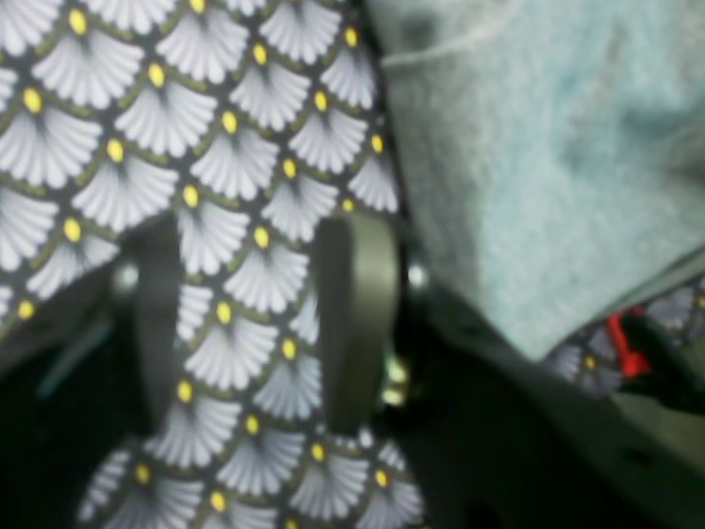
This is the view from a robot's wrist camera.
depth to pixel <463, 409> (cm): 8.3
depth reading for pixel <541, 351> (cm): 22.5
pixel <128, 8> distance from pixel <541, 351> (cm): 19.2
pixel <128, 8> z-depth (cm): 15.9
